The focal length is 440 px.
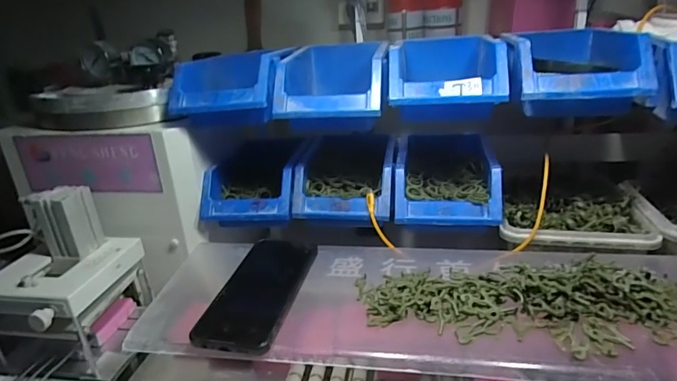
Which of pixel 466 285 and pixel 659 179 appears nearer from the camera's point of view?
pixel 466 285

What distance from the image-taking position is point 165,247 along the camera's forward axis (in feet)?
1.89

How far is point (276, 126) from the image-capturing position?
0.70m

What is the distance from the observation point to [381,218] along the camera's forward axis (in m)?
0.52

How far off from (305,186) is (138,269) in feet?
0.79

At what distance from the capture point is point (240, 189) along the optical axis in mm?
613

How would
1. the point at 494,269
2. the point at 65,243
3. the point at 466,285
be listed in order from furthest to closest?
the point at 65,243 → the point at 494,269 → the point at 466,285

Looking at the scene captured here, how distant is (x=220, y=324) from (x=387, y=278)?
0.17m

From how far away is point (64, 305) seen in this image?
1.458 feet

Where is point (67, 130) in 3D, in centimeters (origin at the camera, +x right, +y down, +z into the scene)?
(-34.6, -7.6, 55.8)

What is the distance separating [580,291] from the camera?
397 mm

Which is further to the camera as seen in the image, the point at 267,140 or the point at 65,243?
the point at 267,140

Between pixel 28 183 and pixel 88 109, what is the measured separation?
0.14 meters

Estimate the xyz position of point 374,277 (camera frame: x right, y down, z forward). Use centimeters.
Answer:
(3.8, 9.0, 45.5)

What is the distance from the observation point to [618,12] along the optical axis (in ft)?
2.48

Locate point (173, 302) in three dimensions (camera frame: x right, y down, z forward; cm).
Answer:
(-17.0, 11.5, 44.9)

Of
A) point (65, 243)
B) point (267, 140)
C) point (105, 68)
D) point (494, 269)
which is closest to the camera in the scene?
point (494, 269)

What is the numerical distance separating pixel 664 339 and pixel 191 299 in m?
0.42

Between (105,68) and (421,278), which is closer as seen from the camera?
(421,278)

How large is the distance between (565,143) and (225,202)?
476 millimetres

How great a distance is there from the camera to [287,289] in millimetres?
437

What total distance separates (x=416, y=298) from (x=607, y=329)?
156 mm

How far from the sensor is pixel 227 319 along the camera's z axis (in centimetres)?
40.3
